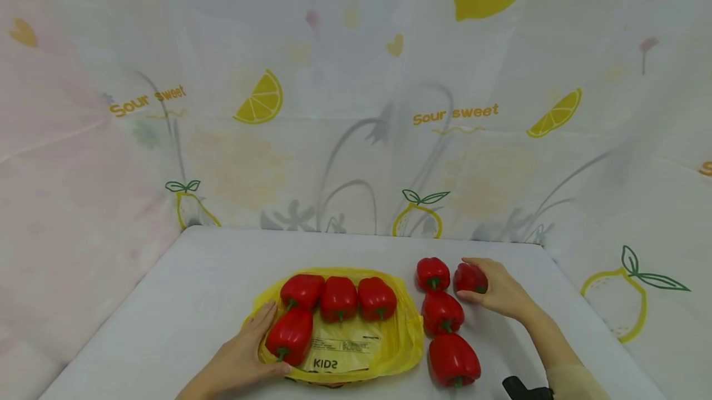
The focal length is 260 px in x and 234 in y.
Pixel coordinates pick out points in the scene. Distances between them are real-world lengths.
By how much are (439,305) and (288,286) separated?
285 millimetres

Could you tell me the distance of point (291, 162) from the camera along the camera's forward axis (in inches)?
22.83

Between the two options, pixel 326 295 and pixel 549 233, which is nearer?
pixel 326 295

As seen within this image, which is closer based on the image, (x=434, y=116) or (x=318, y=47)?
(x=318, y=47)

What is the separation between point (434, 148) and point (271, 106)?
1.130 ft

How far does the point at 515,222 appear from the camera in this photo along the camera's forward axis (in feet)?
2.244

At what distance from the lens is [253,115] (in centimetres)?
50.8

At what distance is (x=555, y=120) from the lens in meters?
0.526

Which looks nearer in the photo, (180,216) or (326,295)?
(326,295)

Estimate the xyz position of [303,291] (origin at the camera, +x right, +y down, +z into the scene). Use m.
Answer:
(-0.110, 0.189, 0.486)

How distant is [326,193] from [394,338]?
14.46 inches

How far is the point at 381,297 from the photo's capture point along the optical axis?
0.491 meters

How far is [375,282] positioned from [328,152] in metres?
0.317

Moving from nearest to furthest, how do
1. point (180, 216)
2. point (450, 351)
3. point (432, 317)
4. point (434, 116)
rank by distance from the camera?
point (450, 351)
point (432, 317)
point (434, 116)
point (180, 216)

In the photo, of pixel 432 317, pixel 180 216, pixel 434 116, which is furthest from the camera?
pixel 180 216

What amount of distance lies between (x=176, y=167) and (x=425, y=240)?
25.56 inches

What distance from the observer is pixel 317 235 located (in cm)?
70.8

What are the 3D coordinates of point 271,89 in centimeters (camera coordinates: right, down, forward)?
(-16.7, -22.7, 48.2)

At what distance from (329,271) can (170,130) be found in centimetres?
47.3

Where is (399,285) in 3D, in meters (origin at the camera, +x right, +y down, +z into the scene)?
(0.069, 0.182, 0.500)

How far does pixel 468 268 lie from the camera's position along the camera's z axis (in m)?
0.555

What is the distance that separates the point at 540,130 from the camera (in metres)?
0.536

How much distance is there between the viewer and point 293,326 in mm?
428
